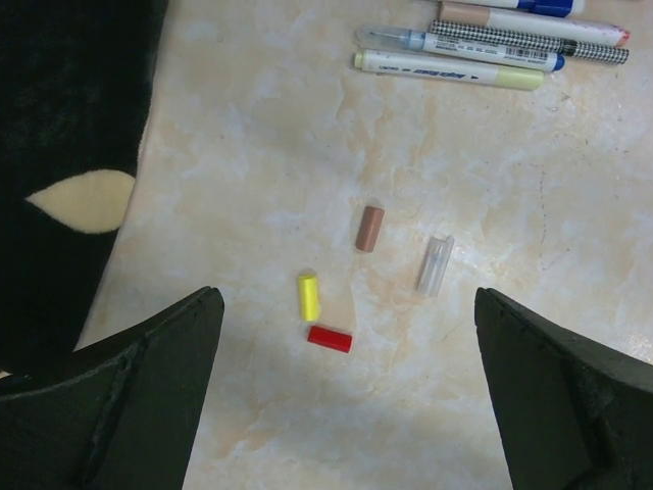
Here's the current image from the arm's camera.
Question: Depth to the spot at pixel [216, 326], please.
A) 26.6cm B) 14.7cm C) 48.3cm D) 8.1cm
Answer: B

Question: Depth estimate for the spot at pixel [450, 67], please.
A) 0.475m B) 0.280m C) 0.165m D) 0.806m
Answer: B

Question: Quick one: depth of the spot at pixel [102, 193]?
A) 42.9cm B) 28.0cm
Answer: B

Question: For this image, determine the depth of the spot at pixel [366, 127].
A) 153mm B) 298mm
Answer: B

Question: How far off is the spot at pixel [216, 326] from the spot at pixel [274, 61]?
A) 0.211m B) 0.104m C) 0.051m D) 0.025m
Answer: A

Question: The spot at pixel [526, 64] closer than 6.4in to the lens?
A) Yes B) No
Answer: B

